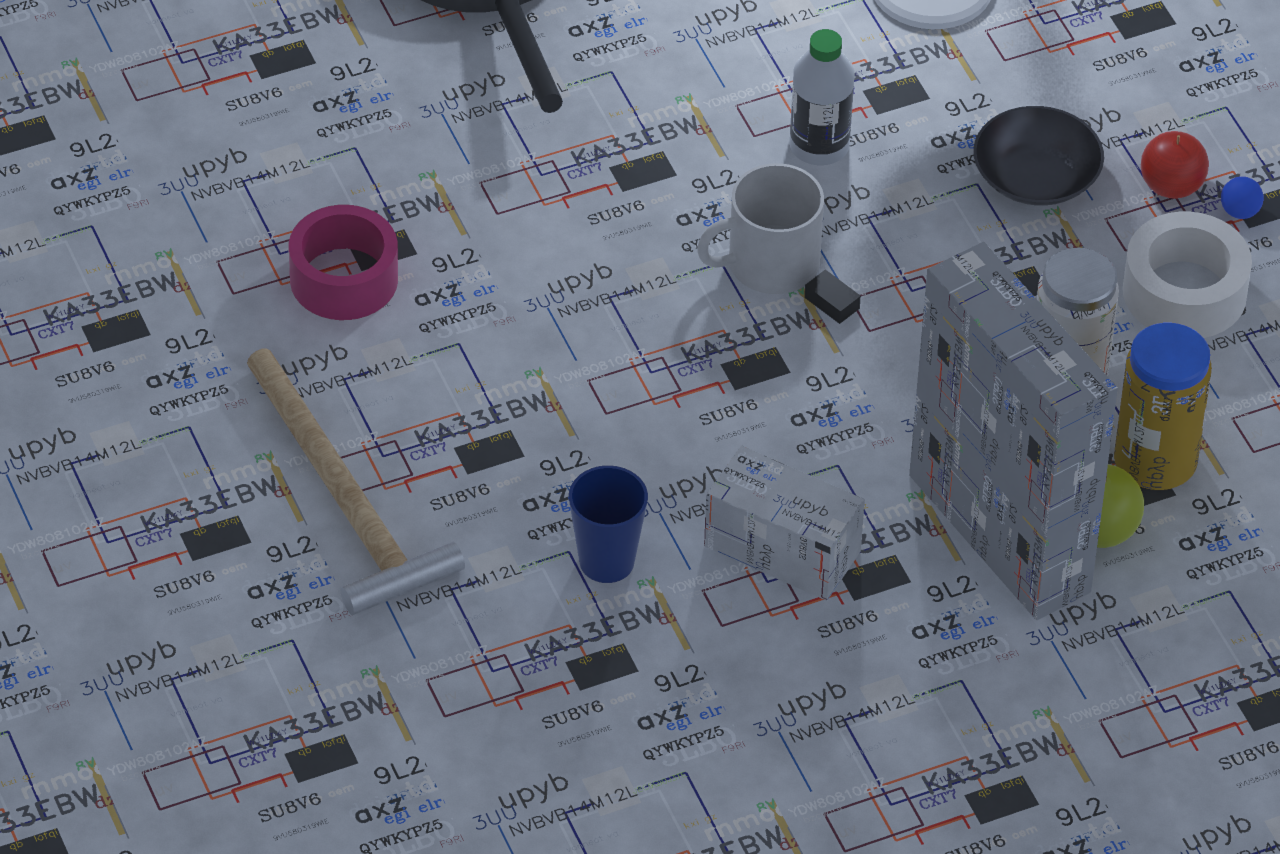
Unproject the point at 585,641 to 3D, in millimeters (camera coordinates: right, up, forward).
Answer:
(-48, -188, 4963)

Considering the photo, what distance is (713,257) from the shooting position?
5212 mm

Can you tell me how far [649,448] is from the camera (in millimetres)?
5105

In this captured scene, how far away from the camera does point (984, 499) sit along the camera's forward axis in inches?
195.74

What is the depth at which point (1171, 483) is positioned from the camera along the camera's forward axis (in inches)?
199.71

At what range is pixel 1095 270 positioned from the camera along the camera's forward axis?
5.058m

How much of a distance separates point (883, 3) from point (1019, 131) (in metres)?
0.208

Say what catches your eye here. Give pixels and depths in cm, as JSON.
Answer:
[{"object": "hammer", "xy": [352, 501], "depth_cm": 502.7}]

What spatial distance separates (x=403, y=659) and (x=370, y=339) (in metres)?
0.371

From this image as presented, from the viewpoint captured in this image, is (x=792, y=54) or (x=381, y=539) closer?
(x=381, y=539)

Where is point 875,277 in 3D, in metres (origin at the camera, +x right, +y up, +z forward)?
(0.218, 0.139, 5.241)

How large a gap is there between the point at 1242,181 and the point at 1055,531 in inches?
21.00

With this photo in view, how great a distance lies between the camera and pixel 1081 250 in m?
5.073

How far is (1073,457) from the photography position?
15.841 feet

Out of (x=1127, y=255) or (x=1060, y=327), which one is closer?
(x=1060, y=327)

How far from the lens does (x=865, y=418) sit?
5132 millimetres

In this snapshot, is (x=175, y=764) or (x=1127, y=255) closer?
(x=175, y=764)

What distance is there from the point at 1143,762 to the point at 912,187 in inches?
27.22
